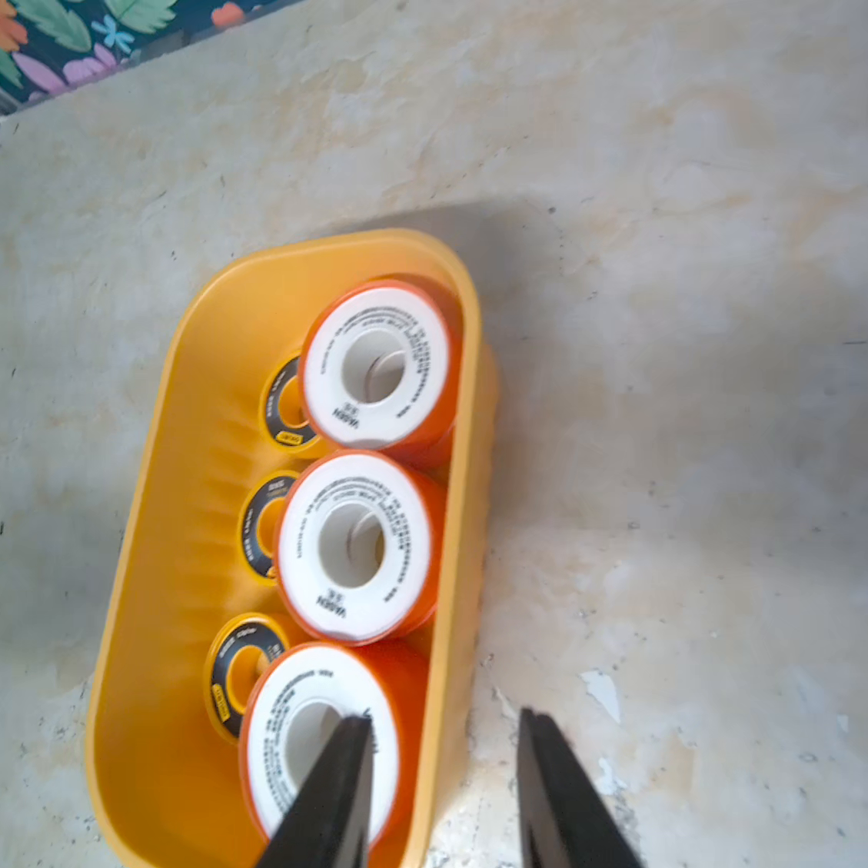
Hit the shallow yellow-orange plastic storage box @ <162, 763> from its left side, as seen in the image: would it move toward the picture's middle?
yes
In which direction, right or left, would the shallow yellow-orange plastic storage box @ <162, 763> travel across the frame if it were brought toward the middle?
right
